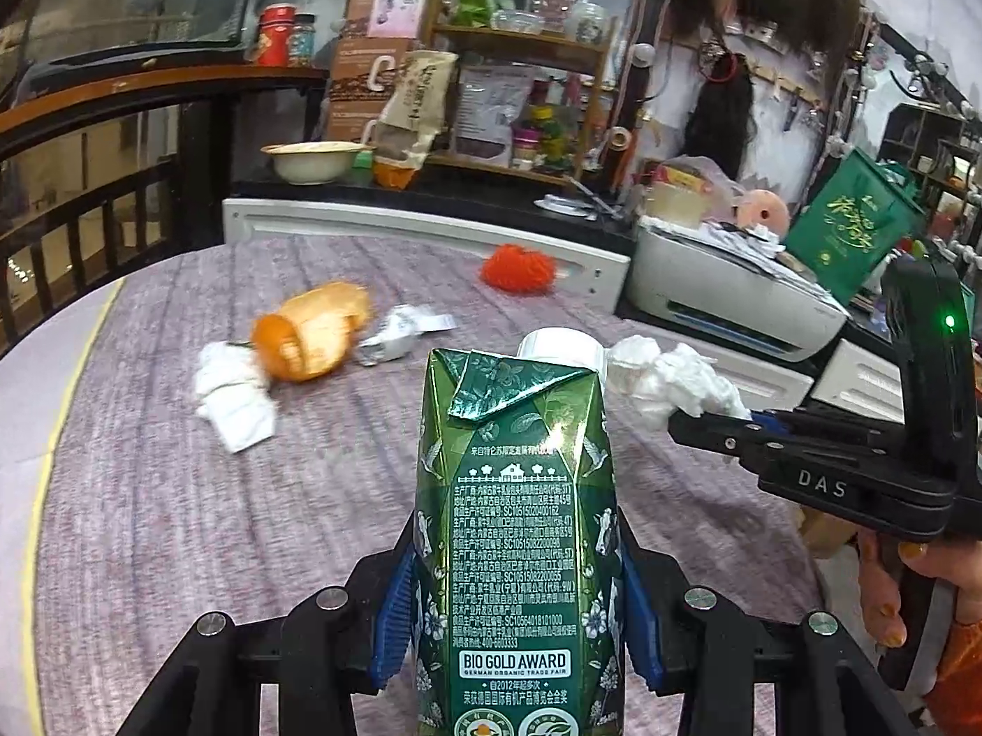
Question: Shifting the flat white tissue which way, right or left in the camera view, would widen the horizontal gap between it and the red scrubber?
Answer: Left.

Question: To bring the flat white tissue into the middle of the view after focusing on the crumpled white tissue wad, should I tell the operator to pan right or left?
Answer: Left.

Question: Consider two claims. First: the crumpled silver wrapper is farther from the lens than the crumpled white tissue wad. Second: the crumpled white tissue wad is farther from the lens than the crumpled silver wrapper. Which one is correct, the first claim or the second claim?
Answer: The first claim.

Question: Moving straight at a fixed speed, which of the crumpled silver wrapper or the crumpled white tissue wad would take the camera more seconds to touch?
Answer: The crumpled silver wrapper.

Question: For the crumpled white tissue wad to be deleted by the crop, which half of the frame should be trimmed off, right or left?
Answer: Right.

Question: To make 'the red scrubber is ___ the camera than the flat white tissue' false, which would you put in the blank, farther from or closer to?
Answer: Closer to.

